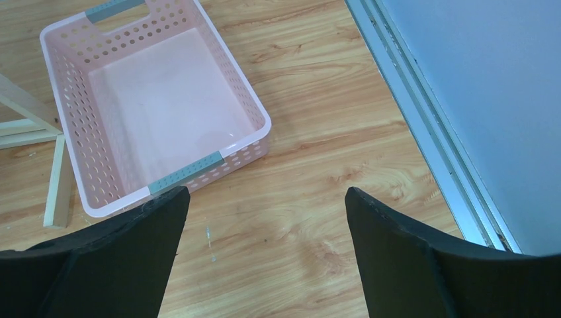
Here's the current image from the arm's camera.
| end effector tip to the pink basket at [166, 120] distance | 310 millimetres. |
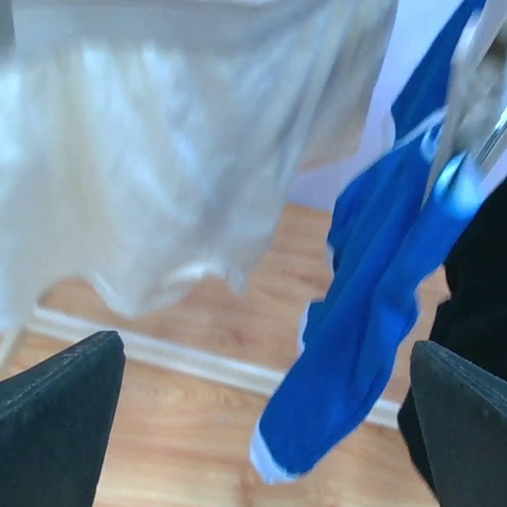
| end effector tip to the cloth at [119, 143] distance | 171 millimetres. |
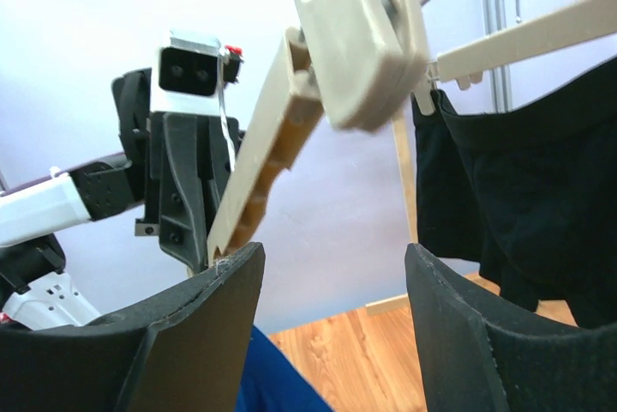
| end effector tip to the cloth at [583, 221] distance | 234 millimetres. |
